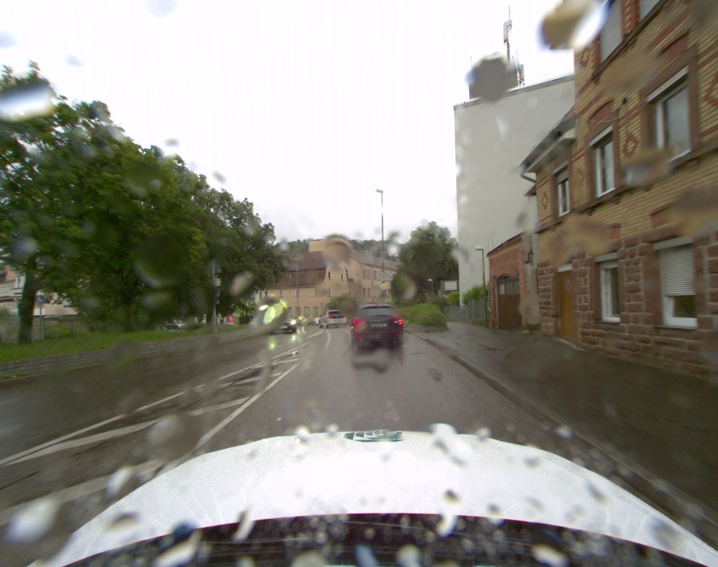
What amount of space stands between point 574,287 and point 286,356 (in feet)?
27.0

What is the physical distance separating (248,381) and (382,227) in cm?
2348

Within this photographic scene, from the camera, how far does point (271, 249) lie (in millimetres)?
31826

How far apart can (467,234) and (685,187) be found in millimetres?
23166

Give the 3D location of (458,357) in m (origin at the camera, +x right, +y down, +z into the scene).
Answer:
(2.41, 1.78, 8.55)

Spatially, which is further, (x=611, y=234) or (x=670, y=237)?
(x=611, y=234)

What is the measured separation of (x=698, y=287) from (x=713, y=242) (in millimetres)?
739

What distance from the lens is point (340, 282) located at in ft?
202

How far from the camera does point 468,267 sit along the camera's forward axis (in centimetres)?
2871

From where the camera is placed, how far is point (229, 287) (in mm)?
27521

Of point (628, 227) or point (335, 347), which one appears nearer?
point (628, 227)

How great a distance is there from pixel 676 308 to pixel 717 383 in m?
1.89

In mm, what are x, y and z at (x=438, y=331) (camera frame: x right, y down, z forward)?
(3807, 2260, 16895)

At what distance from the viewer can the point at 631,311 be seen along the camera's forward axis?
726 cm

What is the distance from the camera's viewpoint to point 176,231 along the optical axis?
1410 cm

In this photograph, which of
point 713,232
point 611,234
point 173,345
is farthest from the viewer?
point 173,345

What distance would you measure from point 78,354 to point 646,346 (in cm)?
1304

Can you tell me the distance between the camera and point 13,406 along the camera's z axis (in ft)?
18.2

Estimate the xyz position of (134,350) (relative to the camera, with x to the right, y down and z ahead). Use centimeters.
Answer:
(-685, 203, 1111)

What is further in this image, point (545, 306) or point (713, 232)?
point (545, 306)

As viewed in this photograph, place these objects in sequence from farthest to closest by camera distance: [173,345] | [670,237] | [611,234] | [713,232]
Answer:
1. [173,345]
2. [611,234]
3. [670,237]
4. [713,232]

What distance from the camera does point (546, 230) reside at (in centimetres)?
1121

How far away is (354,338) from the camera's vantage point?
10964 millimetres
